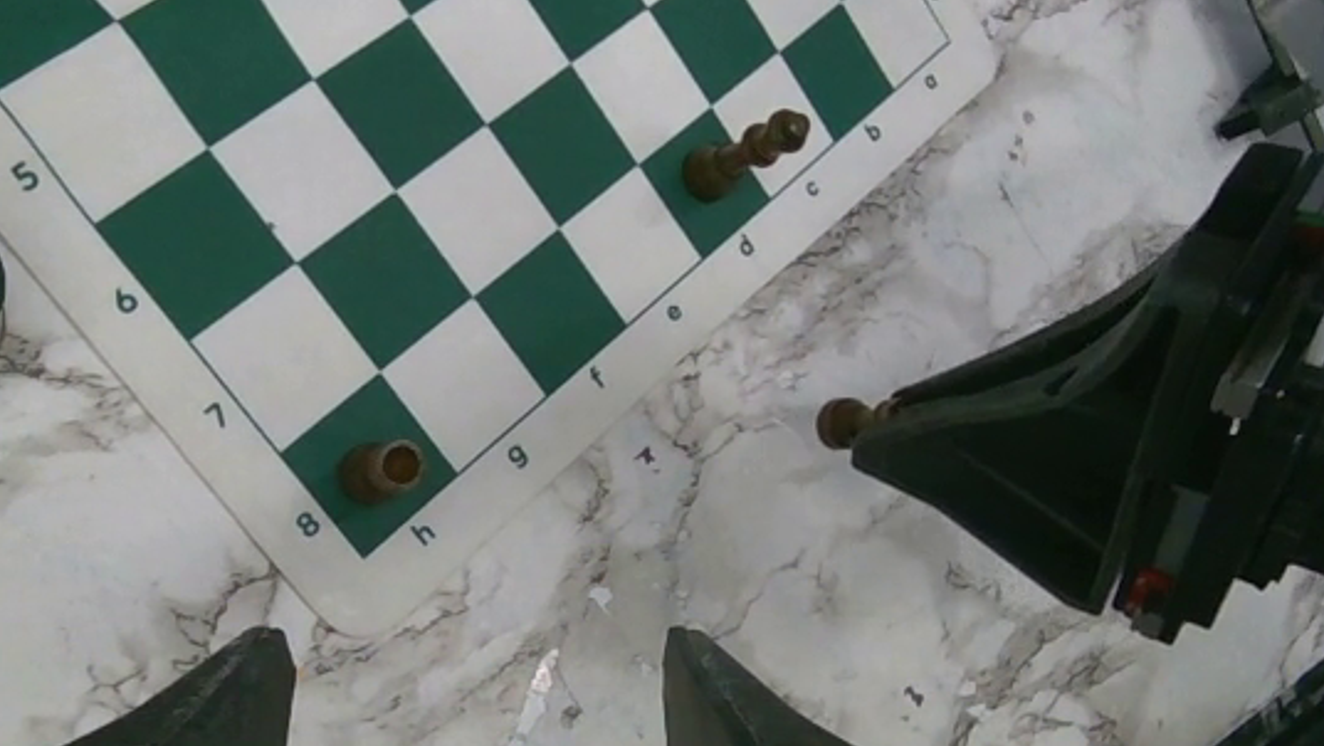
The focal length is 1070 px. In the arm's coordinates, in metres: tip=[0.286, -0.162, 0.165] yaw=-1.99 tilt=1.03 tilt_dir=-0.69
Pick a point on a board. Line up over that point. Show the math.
Board: pixel (317, 132)
Where the gripper would land: (264, 640)
Offset right in the picture ≈ 0.010 m
Offset up in the picture ≈ 0.140 m
Picture right, in the arm's axes = (cos(yaw), sin(yaw)) = (cos(-1.99), sin(-1.99)) = (-0.407, -0.913)
Picture up, in the arm's axes = (-sin(yaw), cos(yaw)) = (0.913, -0.407)
Move = offset right * picture right + offset up * picture up = 0.010 * (-0.407, -0.913) + 0.140 * (0.913, -0.407) = (0.124, -0.066) m
Goal = tip + move = (0.286, -0.162) + (0.124, -0.066) = (0.410, -0.228) m
Length of the move = sqrt(0.124^2 + (-0.066)^2) = 0.140 m
Already lined up (within 0.02 m)? 0.140 >= 0.02, so no
